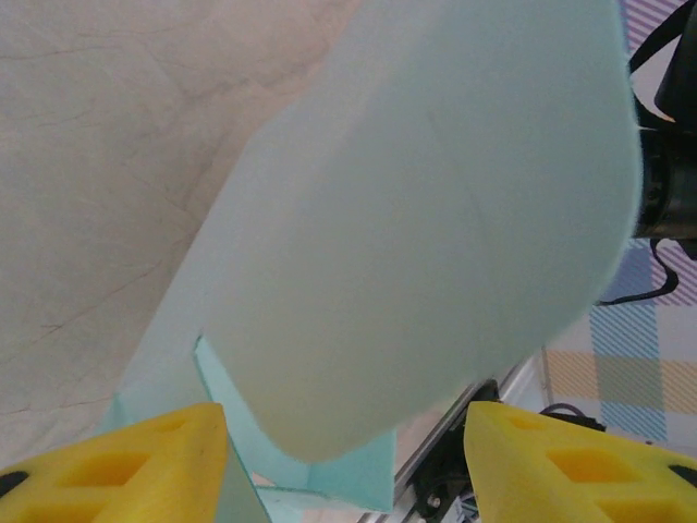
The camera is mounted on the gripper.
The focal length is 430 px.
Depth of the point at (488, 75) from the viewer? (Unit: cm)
Approximately 6.9 cm.
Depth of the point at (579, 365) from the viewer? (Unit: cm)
Approximately 70.7 cm.
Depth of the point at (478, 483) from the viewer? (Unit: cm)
Approximately 8.6 cm.
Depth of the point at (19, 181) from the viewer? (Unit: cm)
Approximately 20.1 cm.
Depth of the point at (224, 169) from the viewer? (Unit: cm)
Approximately 28.4 cm.
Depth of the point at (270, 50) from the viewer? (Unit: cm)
Approximately 31.6 cm.
